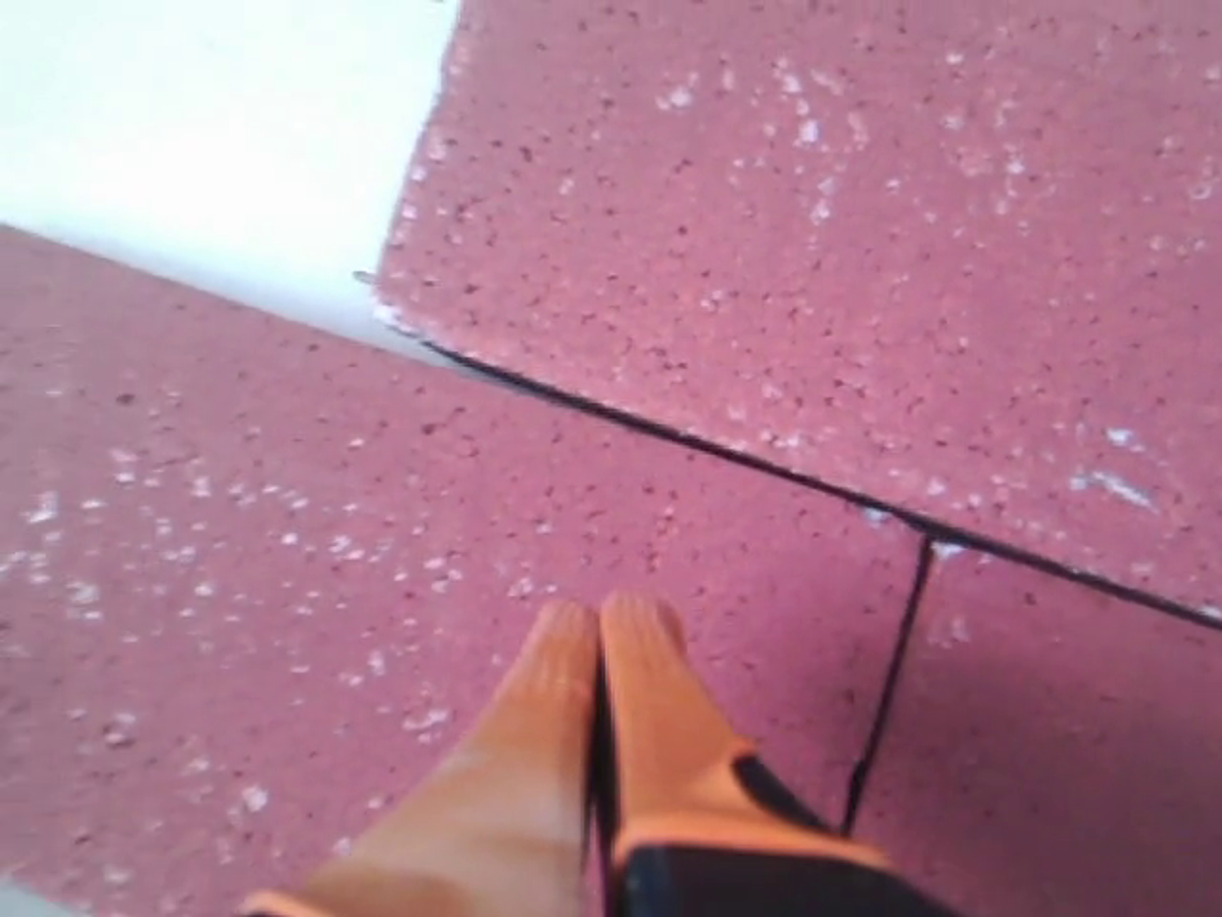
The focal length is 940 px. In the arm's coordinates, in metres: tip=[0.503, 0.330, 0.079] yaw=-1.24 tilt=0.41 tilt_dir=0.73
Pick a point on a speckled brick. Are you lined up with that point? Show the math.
Speckled brick: at (888, 249)
Where the gripper would land: (644, 603)
Gap right in the picture ≈ 0.042 m
Gap up in the picture ≈ 0.064 m
Picture right, in the arm's axes = (cos(yaw), sin(yaw)) = (cos(-1.24), sin(-1.24)) = (0.325, -0.946)
Picture up, in the arm's axes = (-sin(yaw), cos(yaw)) = (0.946, 0.325)
Move = gap right × picture right + gap up × picture up = 0.042 × (0.325, -0.946) + 0.064 × (0.946, 0.325) = (0.074, -0.019) m
Target = tip + move = (0.503, 0.330) + (0.074, -0.019) = (0.577, 0.311) m
Length of the move = √(0.074² + (-0.019)²) = 0.076 m
Lined up (within 0.02 m)? 0.076 ≥ 0.02, so no
